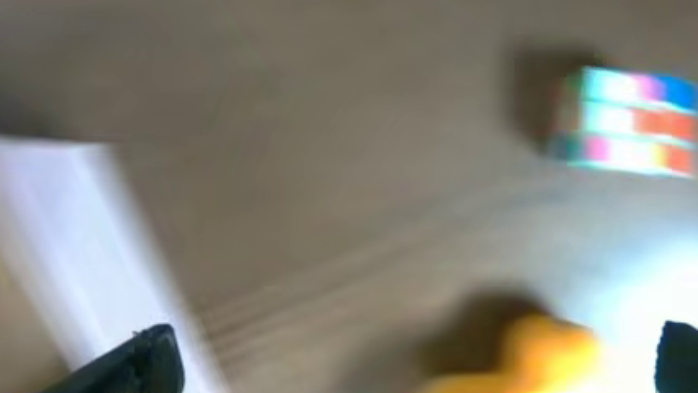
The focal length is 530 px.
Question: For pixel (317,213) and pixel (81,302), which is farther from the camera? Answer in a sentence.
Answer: That's pixel (317,213).

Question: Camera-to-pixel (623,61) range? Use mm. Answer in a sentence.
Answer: Pixel (623,61) sits about 340 mm away.

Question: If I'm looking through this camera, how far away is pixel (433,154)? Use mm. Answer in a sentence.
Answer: I'd say 352 mm.

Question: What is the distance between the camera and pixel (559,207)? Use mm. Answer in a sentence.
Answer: I'd say 349 mm.

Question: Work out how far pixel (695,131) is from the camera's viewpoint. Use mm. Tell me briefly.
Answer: Somewhere near 340 mm.

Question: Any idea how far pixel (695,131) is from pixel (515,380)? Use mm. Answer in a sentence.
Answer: They're about 210 mm apart.

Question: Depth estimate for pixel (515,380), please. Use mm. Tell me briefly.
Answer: Depth: 310 mm.

